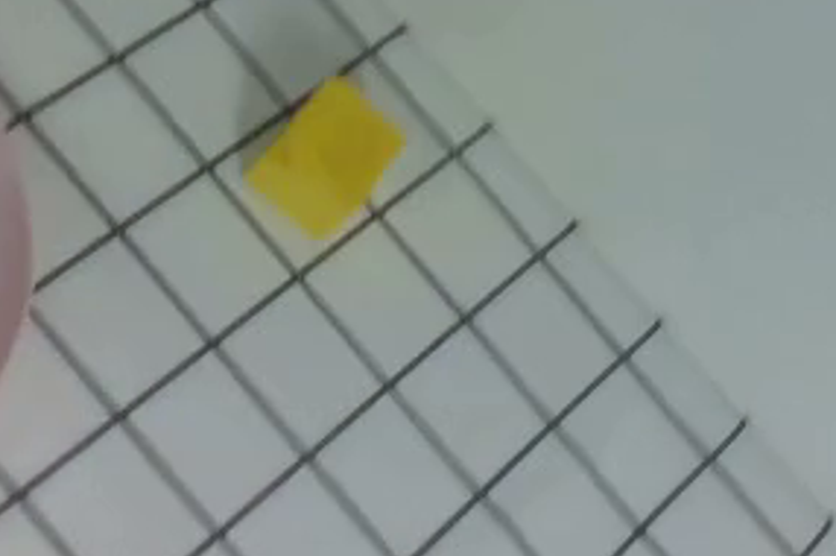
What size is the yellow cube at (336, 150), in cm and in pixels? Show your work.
Real size ≈ 4.9 cm
Edge pixels: (283, 214), (373, 106)
Apparent size = sqrt((373 - 283)^2 + (214 - 106)^2) = 141 px
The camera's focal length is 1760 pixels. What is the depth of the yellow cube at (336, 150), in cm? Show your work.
Distance = focal length * real size / apparent size = 1760 * 4.9 / 141 = 61.2 cm
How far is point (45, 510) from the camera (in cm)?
54.0
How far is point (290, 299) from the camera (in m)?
0.600
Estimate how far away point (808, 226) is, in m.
0.579
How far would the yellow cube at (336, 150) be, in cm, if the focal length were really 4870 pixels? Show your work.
Distance = focal length * real size / apparent size = 4870 * 4.9 / 141 = 169.2 cm
